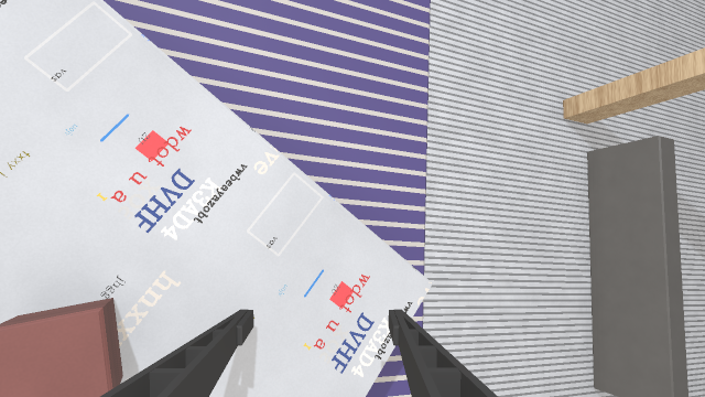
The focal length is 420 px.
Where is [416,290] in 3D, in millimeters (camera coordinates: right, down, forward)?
(30, 42, 193)

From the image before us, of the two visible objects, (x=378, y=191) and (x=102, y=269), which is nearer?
(x=102, y=269)

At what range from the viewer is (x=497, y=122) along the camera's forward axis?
130.9 cm

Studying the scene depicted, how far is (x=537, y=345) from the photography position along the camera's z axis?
1.281 metres

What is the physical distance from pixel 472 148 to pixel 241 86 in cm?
113.5

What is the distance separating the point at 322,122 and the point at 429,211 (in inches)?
38.79

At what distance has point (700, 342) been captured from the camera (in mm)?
1599

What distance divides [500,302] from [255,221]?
1.215 metres

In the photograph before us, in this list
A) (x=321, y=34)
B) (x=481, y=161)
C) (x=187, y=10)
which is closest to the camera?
(x=187, y=10)

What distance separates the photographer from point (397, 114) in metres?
0.240

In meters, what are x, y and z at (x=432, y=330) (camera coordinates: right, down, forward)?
(0.217, 0.358, 1.141)

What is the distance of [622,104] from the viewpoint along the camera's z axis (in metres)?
1.273

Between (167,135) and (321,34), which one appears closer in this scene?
(167,135)

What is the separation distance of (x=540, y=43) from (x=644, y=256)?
755mm

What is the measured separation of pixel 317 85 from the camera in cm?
22.3

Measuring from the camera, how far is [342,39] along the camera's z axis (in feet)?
0.759

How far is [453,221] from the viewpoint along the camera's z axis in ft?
3.955
